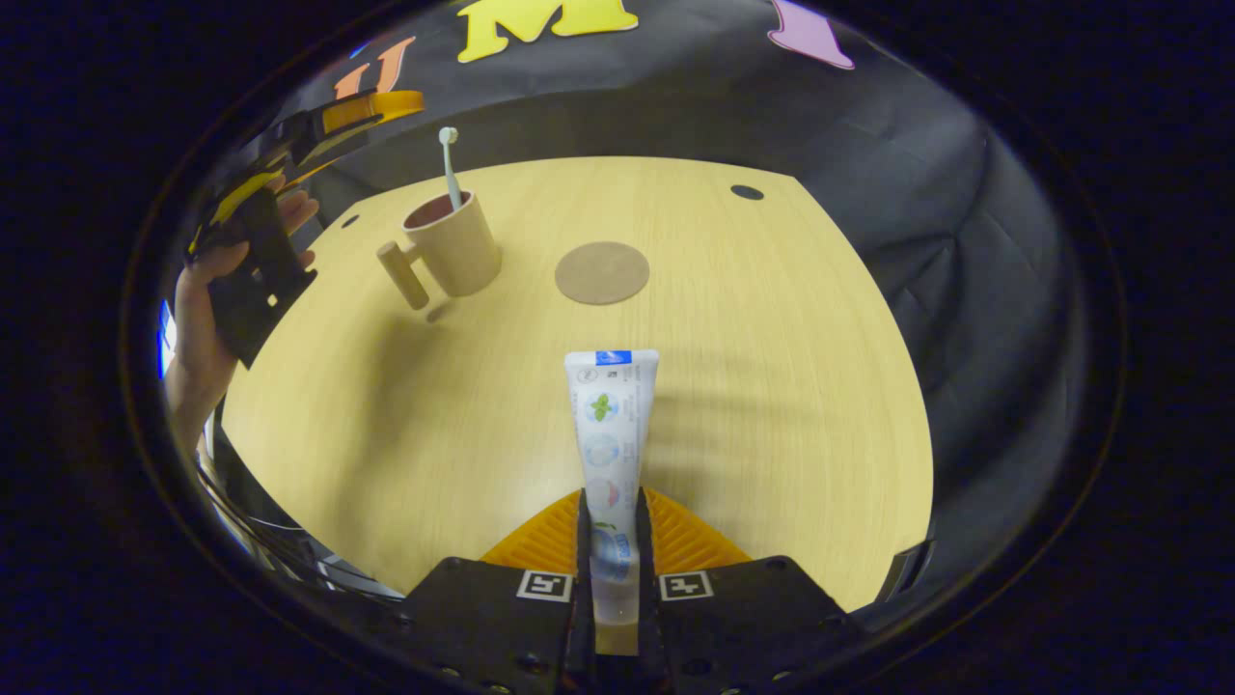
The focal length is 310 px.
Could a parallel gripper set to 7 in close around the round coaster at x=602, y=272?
yes
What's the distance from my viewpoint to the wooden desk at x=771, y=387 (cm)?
22.8 cm
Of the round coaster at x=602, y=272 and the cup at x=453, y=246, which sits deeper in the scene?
the round coaster
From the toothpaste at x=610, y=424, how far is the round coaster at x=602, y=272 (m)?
0.223 m
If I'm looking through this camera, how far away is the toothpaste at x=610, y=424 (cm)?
11.9 cm
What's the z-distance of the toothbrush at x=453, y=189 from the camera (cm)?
22.9 cm
